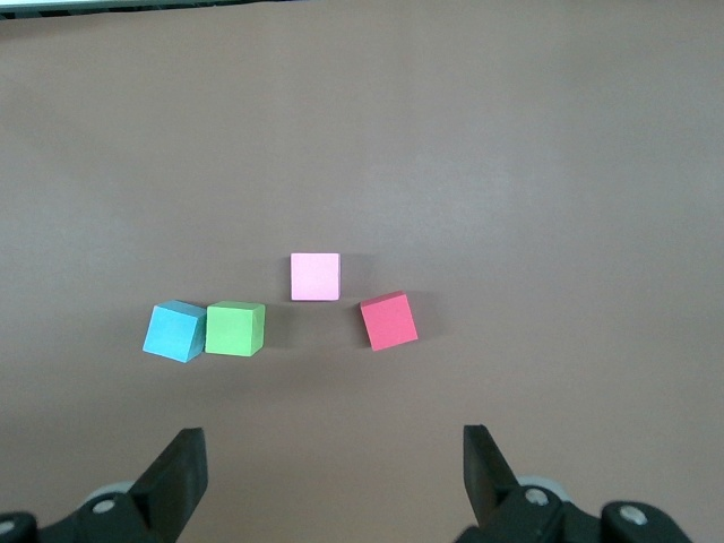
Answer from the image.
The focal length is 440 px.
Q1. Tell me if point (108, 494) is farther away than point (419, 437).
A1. No

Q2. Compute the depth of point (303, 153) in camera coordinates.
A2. Around 23.8 inches

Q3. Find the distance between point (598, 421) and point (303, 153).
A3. Around 22.2 inches

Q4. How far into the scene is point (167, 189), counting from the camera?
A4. Around 23.9 inches

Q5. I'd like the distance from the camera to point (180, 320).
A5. Around 21.9 inches

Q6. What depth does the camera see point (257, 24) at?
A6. Around 23.4 inches

